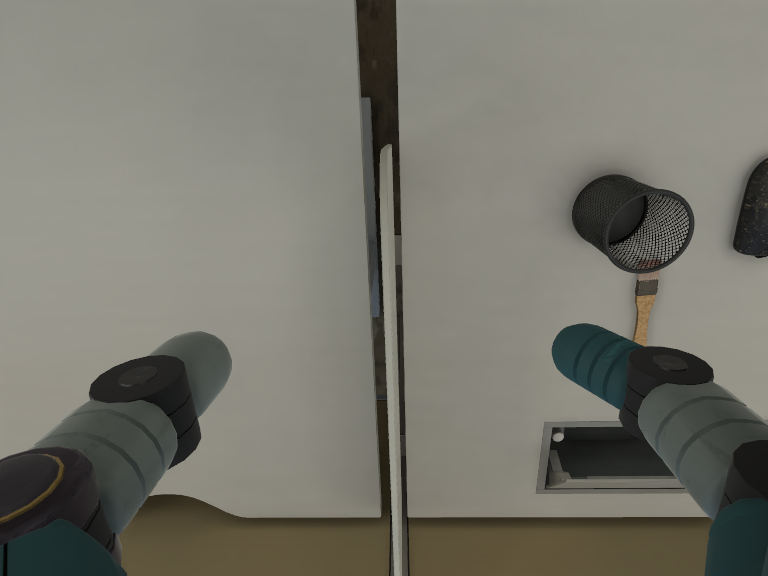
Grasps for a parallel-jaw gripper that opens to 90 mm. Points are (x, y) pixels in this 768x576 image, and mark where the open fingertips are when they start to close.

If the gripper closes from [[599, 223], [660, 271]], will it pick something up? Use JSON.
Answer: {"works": false, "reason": "finger_hits_object"}

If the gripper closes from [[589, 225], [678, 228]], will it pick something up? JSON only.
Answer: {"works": true}

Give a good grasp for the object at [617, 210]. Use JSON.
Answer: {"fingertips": [[602, 268], [618, 246]]}

